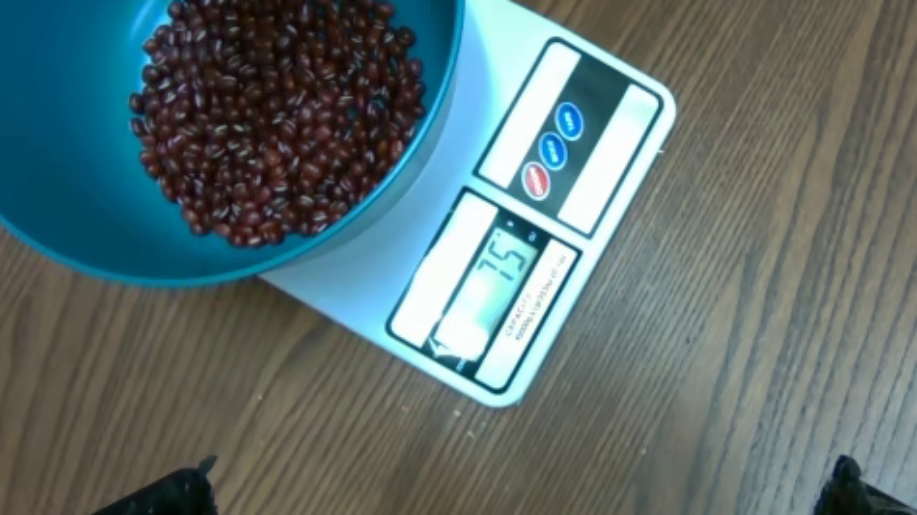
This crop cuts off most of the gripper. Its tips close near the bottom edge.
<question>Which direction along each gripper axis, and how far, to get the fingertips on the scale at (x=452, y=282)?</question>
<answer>Left: 2.9cm; down: 3.9cm; forward: 15.9cm</answer>
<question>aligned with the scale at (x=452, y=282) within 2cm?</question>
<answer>No</answer>
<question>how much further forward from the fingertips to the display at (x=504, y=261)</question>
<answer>16.4cm</answer>
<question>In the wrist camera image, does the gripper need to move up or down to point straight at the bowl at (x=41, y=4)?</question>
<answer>Up</answer>
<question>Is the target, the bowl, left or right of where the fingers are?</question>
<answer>Left</answer>
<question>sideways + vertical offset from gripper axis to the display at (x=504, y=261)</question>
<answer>Left: 0.8cm; down: 3.2cm</answer>
